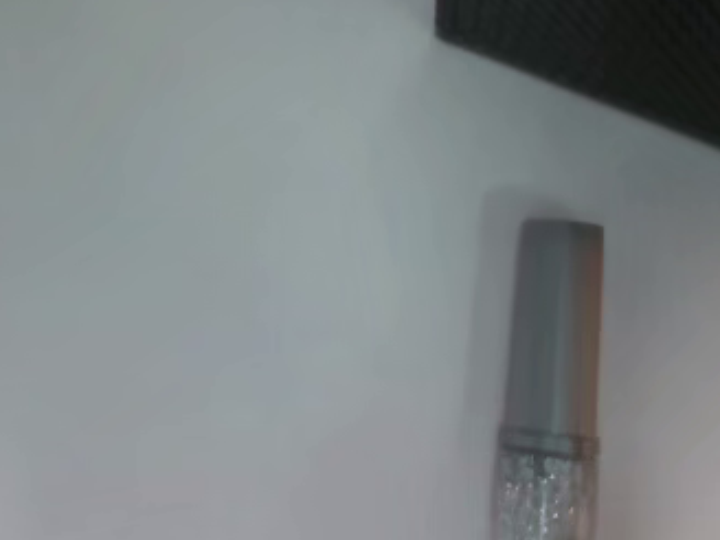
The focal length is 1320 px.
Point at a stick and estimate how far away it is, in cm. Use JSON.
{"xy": [538, 464], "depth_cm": 19.4}
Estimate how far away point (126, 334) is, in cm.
20.8
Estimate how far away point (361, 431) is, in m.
0.199
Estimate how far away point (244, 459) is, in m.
0.202
